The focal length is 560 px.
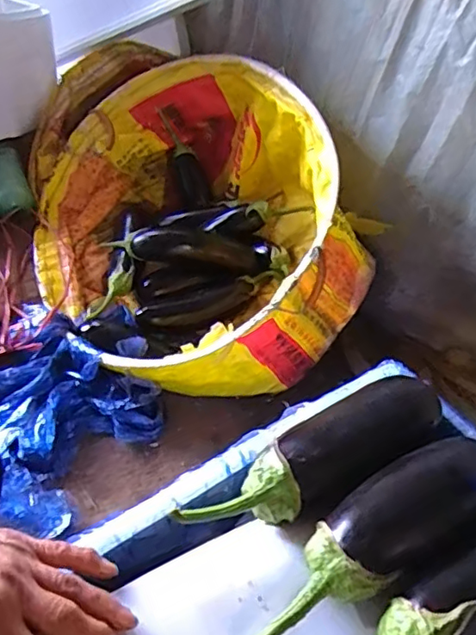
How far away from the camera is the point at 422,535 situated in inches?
17.85

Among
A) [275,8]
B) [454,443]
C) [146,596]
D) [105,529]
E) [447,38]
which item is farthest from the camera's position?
[275,8]

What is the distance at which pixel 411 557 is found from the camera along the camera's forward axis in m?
0.439

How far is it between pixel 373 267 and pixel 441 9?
413mm

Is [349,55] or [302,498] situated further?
[349,55]

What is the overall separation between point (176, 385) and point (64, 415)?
0.572 ft

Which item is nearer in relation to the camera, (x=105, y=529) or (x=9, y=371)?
(x=105, y=529)

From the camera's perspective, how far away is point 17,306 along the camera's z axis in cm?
92.6

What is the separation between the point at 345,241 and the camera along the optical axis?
866 millimetres

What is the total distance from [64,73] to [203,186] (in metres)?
0.370

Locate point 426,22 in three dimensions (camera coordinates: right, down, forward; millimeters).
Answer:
(274, -429, 798)

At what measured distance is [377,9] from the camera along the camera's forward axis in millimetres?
851

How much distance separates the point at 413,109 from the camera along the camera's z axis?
855 millimetres

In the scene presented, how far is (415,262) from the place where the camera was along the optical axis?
0.963m

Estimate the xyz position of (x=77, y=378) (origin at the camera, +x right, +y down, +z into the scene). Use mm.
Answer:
(-241, 90, 847)

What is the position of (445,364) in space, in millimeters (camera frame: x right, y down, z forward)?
(370, 81, 1023)

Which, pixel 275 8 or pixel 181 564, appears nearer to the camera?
pixel 181 564

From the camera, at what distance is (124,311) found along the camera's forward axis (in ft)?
3.181

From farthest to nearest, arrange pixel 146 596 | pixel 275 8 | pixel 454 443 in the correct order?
pixel 275 8
pixel 454 443
pixel 146 596

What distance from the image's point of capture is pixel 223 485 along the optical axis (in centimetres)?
50.2

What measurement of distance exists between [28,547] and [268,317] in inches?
17.64

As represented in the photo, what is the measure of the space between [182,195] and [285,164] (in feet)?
0.873

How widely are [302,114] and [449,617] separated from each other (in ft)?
2.396
